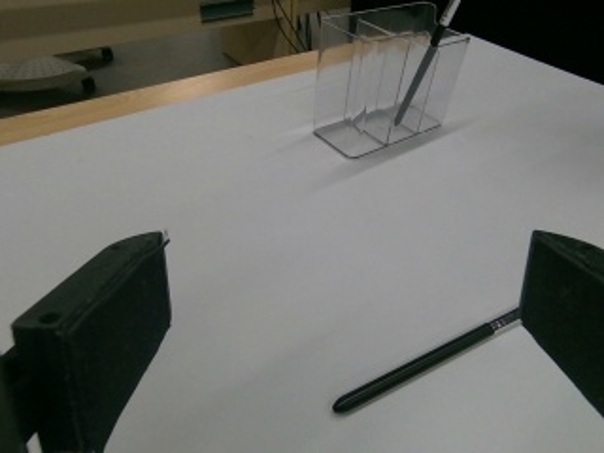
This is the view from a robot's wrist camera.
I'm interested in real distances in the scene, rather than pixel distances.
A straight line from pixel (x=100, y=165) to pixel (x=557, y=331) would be 13.4 inches long.
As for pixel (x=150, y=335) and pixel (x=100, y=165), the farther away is pixel (x=100, y=165).
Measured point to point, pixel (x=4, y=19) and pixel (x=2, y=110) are 23.3 inches apart.
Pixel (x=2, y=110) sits 62.5 inches from the camera.
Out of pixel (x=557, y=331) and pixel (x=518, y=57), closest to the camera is pixel (x=557, y=331).
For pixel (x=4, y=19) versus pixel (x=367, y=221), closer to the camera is pixel (x=367, y=221).
